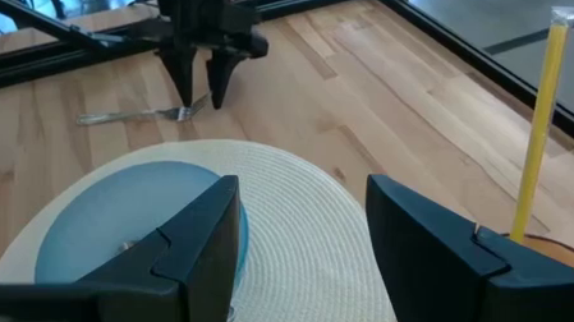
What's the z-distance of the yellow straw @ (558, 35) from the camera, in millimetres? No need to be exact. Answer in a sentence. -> The depth is 182mm.
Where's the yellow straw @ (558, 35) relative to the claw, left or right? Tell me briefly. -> Hmm, right.
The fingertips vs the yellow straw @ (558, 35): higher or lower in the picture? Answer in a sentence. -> The fingertips are lower in the picture.
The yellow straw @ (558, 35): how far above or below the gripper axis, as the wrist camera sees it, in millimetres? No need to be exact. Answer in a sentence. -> You need 30mm up.
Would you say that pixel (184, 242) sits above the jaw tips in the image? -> No.
